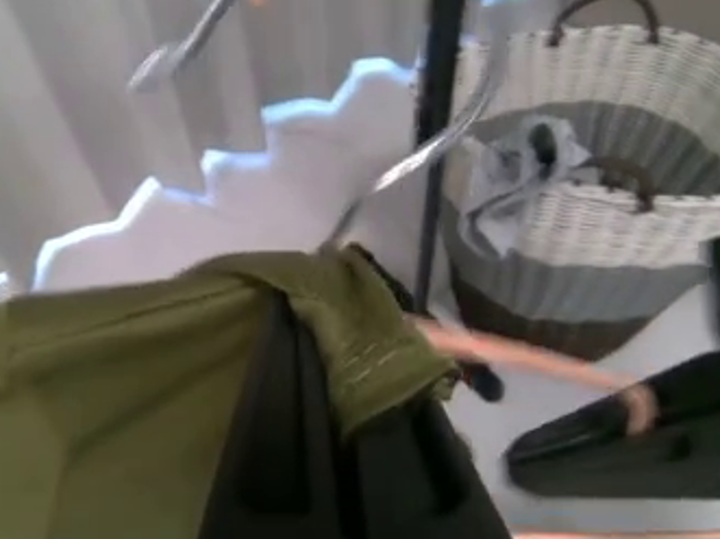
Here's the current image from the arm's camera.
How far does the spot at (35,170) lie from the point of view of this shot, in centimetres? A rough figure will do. Roughly 128 centimetres.
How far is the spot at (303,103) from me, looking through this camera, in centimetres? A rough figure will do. Roughly 165 centimetres.
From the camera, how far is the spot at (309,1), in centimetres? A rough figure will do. Roughly 145 centimetres.
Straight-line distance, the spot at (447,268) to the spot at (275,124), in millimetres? Roughly 578 millimetres.
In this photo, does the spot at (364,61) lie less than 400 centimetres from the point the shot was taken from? Yep.
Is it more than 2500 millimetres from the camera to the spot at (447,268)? Nope.
